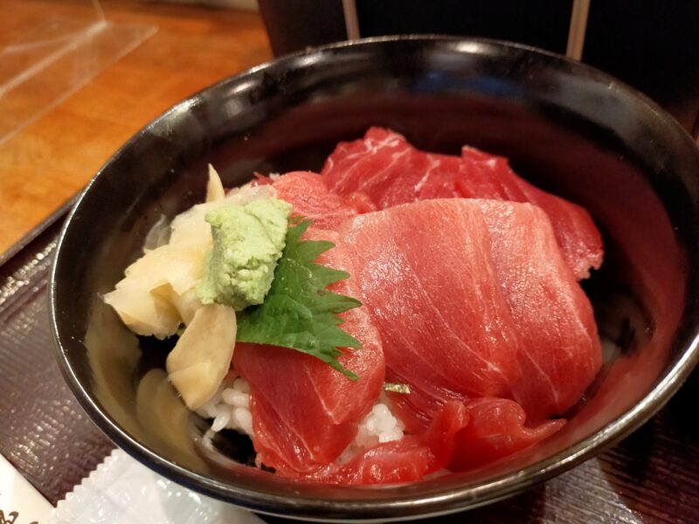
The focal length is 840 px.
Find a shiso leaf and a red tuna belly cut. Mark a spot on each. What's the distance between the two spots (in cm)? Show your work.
Shiso leaf: at (302, 304), depth ~ 20.1 cm
Red tuna belly cut: at (473, 306), depth ~ 20.5 cm
Difference across the image ~ 4.1 cm
Depth difference = 20.5 - 20.1 = 0.4 cm
Straight-line distance = sqrt(difference across the image**2 + depth difference**2) = sqrt(4.1**2 + 0.4**2) = 4.1 cm
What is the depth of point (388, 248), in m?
0.215
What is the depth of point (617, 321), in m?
0.221
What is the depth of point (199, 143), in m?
0.247
